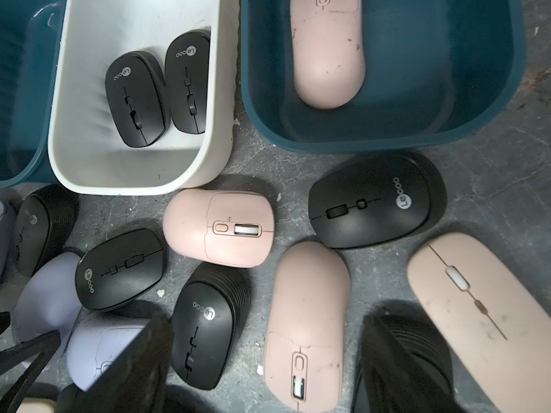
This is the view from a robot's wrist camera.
- L/R of the black mouse at column 214, row 298 w.r.t. gripper: left
- the pale pink oval mouse at column 325, row 7 position wrt fingertips (centimetres; use signs: + is left and up and forward): -4, 10, 18
- the black mouse at column 214, row 298 forward separation from the gripper tips along the gripper's axis (centimetres): 9
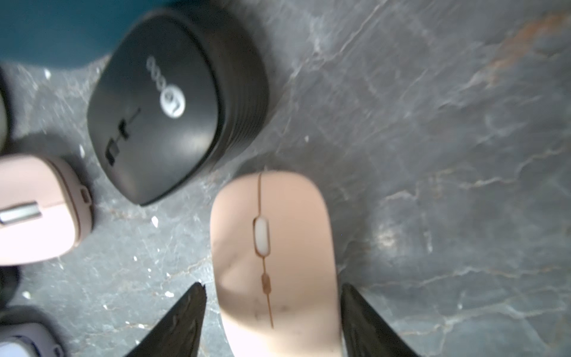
- L/R of the black mouse at column 177, row 109 w.r.t. gripper: left
- the black mouse at column 177, row 109 forward separation from the gripper tips along the gripper's axis (centimetres): 1
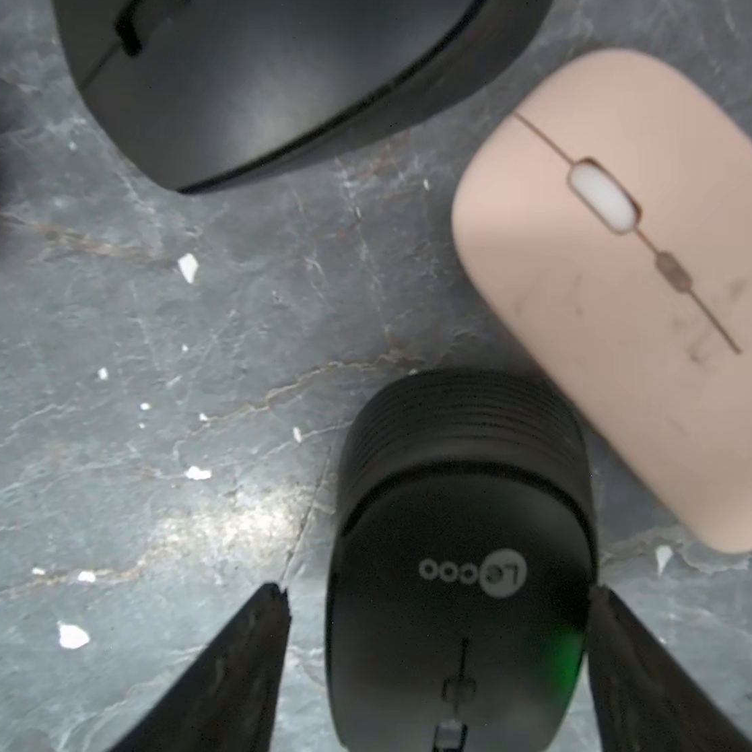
- L/R of the pale pink oval mouse at column 650, row 259 w.r.t. gripper: right
- the pale pink oval mouse at column 650, row 259 forward separation from the gripper tips along the gripper's axis (centimetres): 2
